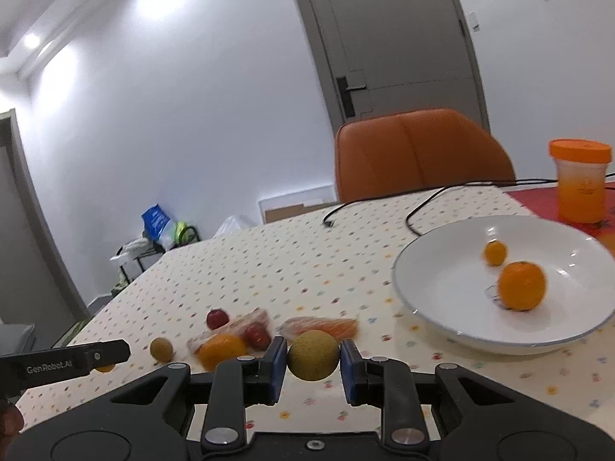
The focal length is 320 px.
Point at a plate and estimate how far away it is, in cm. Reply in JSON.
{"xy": [442, 278], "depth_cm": 28.2}
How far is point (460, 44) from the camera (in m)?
1.261
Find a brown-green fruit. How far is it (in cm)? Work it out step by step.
Position in the image: (314, 351)
Edge pixels: (305, 380), (321, 331)
Size in pixels = √((321 − 305)² + (380 − 331)²) = 52 px
True size ≈ 2.1 cm
Depth = focal length × true size ÷ size in pixels = 320 × 2.1 ÷ 52 = 12.9 cm
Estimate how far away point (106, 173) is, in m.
1.825
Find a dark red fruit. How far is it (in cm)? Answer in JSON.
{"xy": [217, 318], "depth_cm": 31.4}
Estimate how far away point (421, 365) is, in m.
0.210
